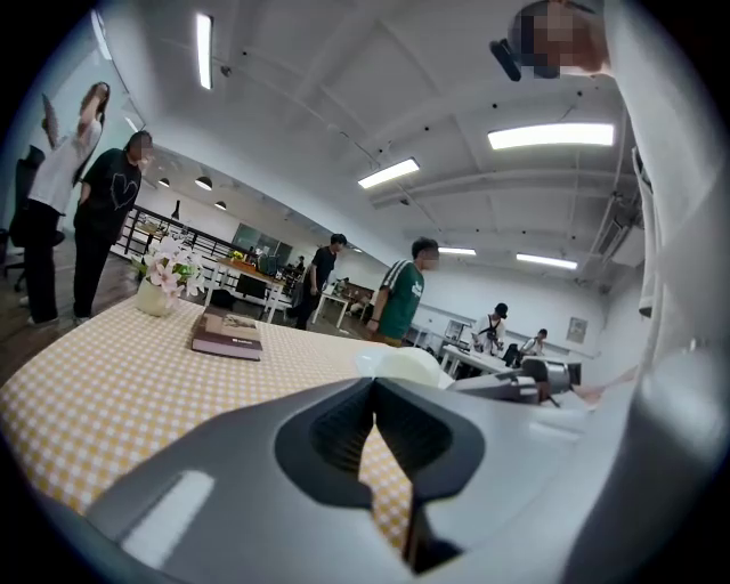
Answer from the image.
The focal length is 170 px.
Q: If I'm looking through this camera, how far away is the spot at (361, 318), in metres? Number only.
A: 5.445
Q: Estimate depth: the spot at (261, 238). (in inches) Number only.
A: 173.9
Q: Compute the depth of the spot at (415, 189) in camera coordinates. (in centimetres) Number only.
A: 316.4
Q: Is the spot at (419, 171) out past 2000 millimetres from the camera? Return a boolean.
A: true
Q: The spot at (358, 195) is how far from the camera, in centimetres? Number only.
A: 383.0
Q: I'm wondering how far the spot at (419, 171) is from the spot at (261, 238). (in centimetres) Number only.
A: 441.6
